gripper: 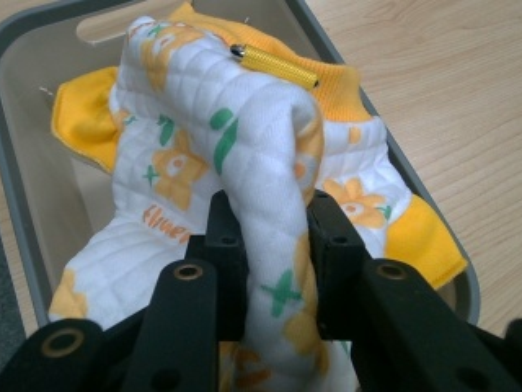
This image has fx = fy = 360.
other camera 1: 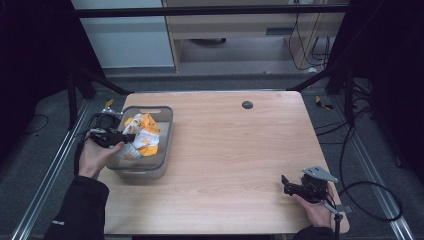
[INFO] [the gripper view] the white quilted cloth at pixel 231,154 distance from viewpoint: 85 millimeters
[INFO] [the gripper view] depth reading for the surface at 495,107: 315 millimeters
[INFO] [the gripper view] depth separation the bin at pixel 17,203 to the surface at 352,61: 154 millimeters
